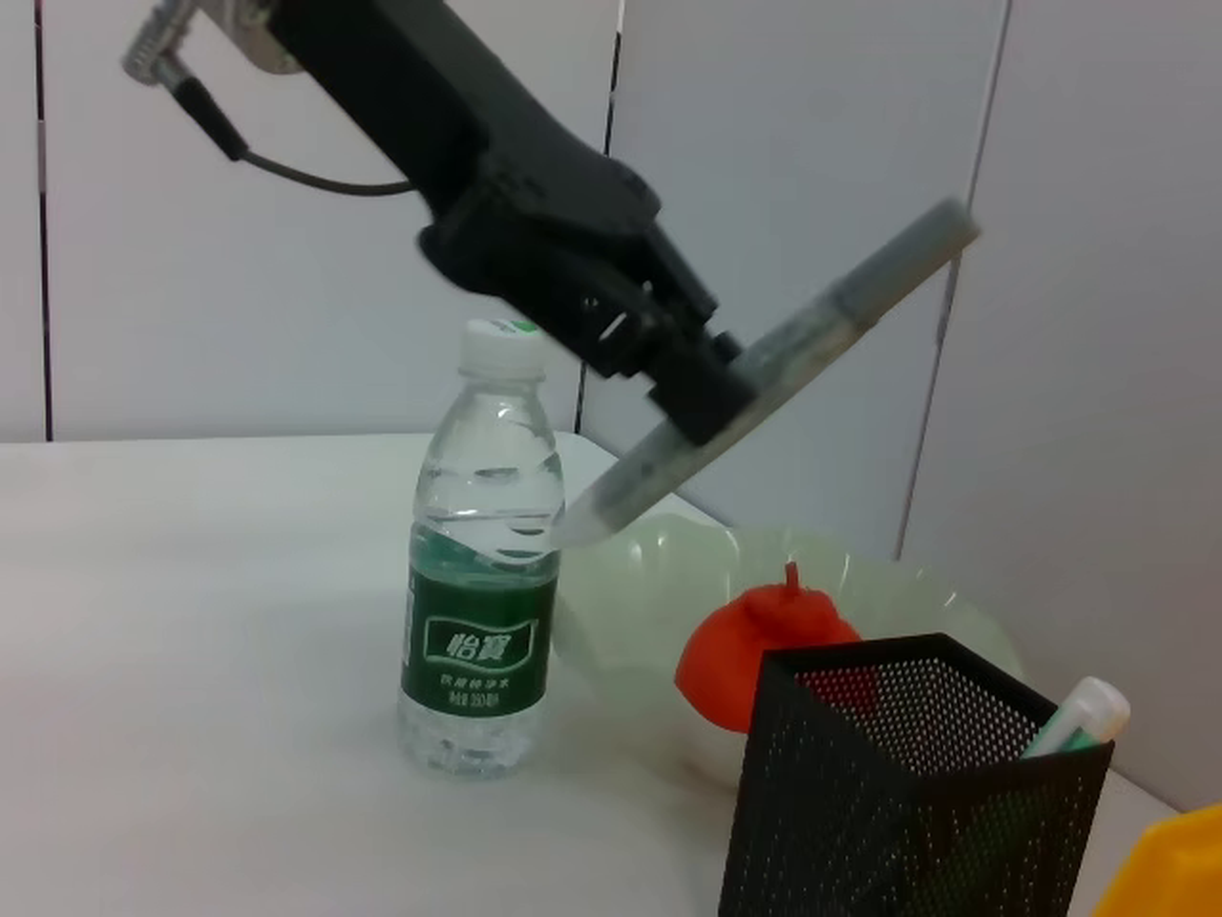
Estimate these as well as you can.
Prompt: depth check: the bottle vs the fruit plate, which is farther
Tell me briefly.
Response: That would be the fruit plate.

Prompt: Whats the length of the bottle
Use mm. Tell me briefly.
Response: That's around 178mm.

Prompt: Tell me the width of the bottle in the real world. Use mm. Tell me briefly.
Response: Approximately 56mm.

